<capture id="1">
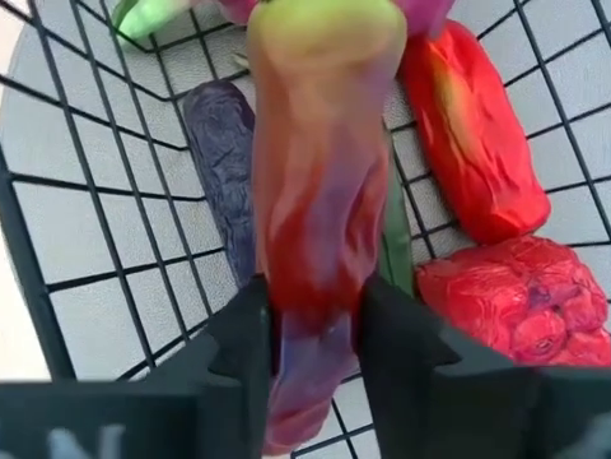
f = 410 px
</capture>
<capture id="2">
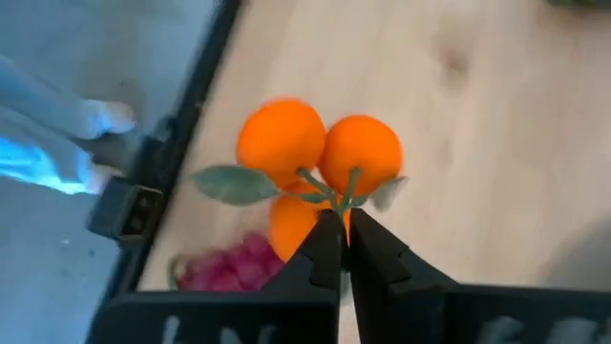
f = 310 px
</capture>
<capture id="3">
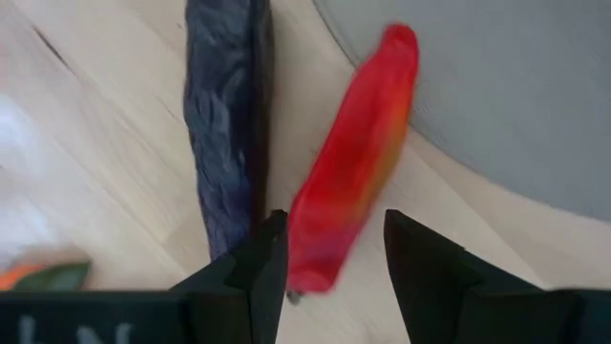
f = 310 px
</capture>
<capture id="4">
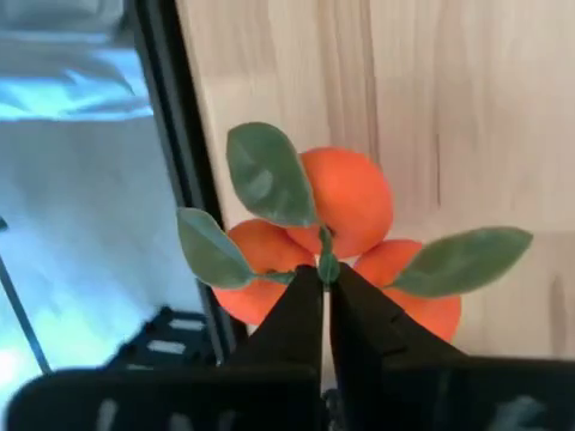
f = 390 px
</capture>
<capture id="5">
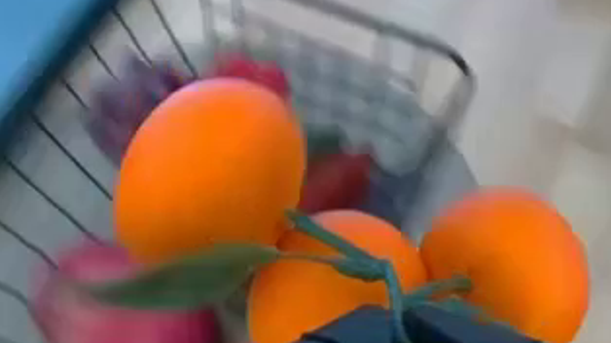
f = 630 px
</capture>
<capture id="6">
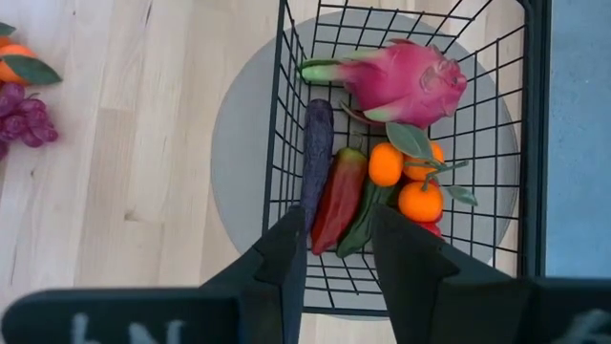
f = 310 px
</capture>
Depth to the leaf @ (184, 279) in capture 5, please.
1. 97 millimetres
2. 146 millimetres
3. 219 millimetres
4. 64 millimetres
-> 2
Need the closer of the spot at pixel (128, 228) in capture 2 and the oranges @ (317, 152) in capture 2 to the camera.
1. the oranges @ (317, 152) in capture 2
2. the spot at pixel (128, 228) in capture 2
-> 1
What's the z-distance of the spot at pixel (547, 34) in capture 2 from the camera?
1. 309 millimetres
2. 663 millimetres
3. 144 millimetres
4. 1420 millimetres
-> 1
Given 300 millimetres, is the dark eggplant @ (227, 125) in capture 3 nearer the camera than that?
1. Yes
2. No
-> 1
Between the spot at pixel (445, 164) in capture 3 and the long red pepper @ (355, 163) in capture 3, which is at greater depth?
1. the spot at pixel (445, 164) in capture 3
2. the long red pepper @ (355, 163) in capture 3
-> 1
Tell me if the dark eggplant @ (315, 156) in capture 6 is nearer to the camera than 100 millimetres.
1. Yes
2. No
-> 2
